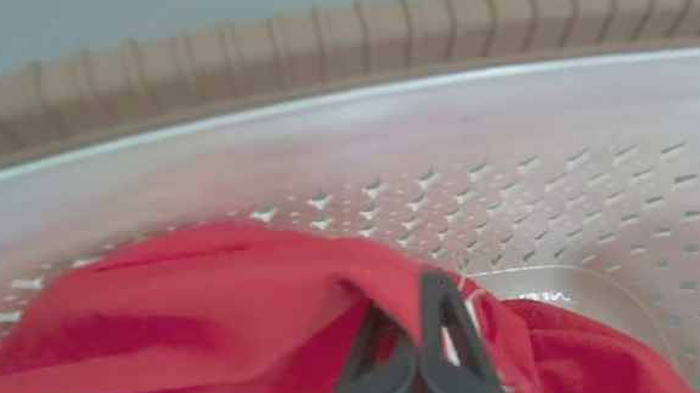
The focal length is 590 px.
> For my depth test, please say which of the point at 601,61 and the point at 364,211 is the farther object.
The point at 364,211.
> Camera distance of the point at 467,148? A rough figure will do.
5 inches.
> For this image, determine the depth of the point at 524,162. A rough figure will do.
5 inches.
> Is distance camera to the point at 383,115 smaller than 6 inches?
Yes.
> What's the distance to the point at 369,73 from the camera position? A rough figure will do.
4 inches.
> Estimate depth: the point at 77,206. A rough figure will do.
4 inches.
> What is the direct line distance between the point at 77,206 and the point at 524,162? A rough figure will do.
4 inches.
